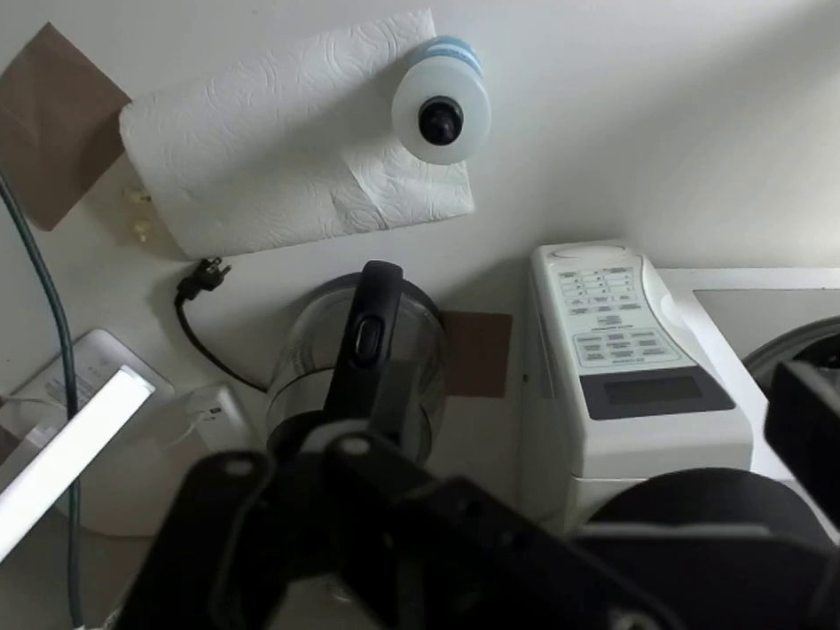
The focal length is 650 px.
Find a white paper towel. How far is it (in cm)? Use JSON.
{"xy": [273, 162], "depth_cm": 58.0}
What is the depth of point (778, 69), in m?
0.55
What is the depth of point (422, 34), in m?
0.54
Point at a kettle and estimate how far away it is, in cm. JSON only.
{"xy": [360, 365], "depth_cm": 45.8}
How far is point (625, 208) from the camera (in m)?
0.61
